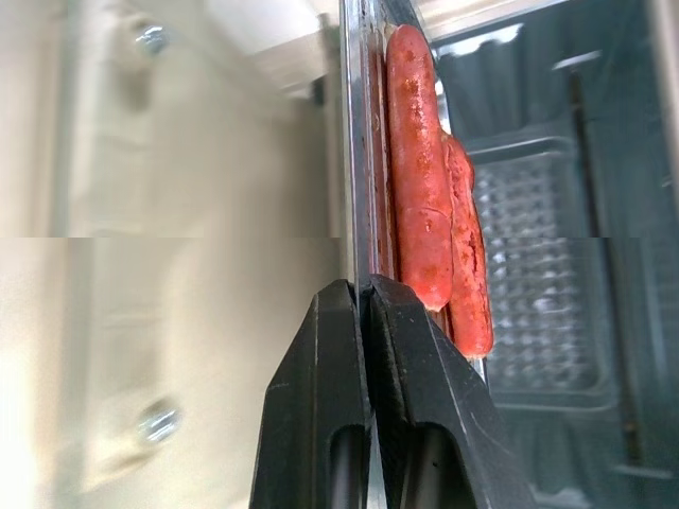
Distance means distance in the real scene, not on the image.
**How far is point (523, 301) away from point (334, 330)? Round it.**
34 cm

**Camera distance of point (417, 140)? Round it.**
12 cm

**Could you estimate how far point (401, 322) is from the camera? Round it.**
7 cm

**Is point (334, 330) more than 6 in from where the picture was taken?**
no

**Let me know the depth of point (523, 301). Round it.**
37 cm

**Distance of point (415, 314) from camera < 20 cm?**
yes

